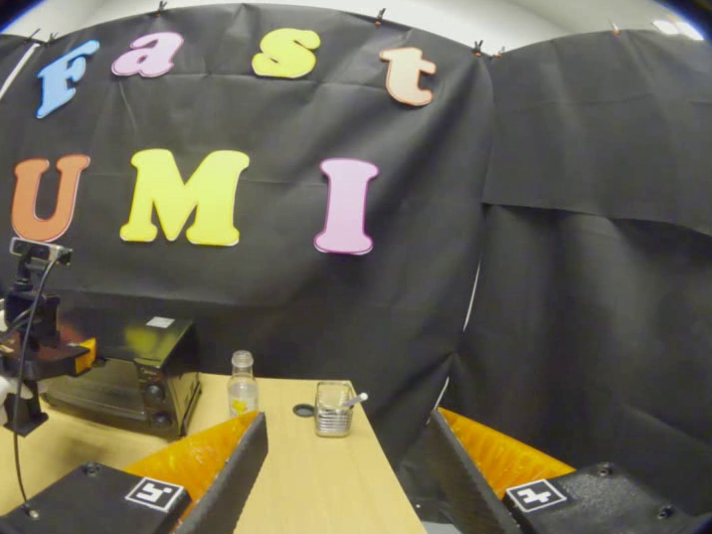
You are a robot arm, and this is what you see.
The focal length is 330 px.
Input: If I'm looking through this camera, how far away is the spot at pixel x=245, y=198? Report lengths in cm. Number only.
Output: 83.1
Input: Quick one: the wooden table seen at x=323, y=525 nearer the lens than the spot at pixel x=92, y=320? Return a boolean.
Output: True
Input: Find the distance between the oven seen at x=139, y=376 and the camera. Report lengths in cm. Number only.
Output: 41.8
